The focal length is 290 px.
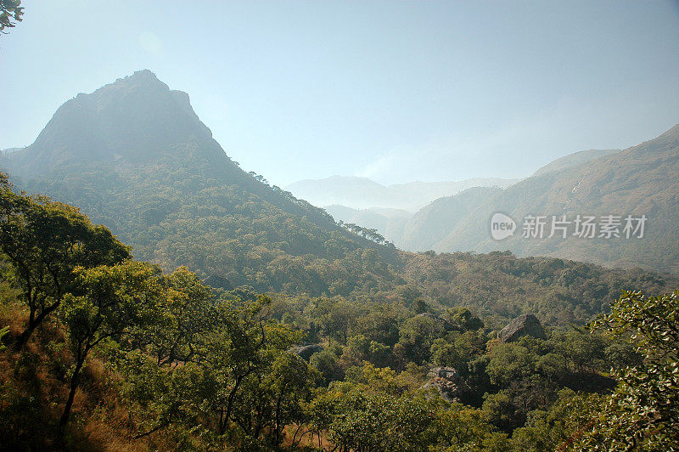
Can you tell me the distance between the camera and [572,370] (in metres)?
29.2

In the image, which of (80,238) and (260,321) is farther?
(80,238)

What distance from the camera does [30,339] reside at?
34.1 feet

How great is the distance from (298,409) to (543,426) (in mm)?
14164

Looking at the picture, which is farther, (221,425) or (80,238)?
(80,238)

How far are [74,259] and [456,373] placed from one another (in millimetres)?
30436

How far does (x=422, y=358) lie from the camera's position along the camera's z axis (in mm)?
35344

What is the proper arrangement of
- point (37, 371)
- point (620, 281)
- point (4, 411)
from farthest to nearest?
1. point (620, 281)
2. point (37, 371)
3. point (4, 411)

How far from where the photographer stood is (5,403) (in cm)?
711

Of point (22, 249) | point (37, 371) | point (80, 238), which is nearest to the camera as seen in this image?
point (37, 371)

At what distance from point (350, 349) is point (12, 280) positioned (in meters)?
30.5

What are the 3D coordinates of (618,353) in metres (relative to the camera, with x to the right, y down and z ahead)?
(27.03, 12.30, 27.98)

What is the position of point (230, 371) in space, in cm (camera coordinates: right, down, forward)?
(-335, 448, 888)

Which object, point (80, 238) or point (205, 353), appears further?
point (80, 238)

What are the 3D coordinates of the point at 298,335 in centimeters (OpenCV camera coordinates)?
(-131, 346, 916)

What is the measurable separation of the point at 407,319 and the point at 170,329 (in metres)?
36.0

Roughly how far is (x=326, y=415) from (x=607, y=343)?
119ft

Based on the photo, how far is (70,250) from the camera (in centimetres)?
1232

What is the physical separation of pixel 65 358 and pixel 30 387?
221cm

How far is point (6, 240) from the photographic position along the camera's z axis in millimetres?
10719

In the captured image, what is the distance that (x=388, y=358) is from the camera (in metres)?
35.5

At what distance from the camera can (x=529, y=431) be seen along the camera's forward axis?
16.3 meters

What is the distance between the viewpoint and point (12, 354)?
9.12 metres
